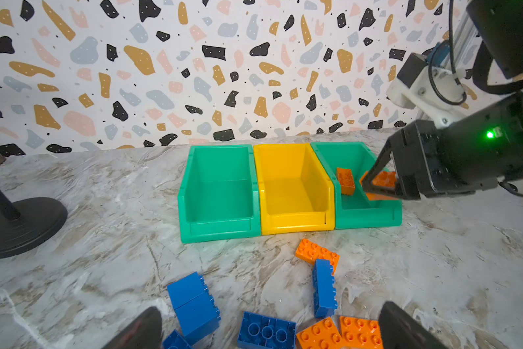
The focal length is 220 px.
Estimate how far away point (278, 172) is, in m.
0.488
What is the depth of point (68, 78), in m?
0.474
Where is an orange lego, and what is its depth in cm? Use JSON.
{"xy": [360, 331], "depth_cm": 26.4}
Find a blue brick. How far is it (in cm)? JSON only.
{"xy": [325, 303], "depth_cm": 26.6}
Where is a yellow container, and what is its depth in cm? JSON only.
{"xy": [296, 189], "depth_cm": 46.9}
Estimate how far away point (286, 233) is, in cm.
37.8
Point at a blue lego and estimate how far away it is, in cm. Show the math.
Position in the image: (265, 334)
Edges: (240, 329), (294, 341)
Span in pixels = √((294 − 240)² + (341 − 329)²) = 55 px
Actual span ≈ 6.2 cm
Depth = focal length × actual span / span in pixels = 220 × 6.2 / 55 = 24.8 cm
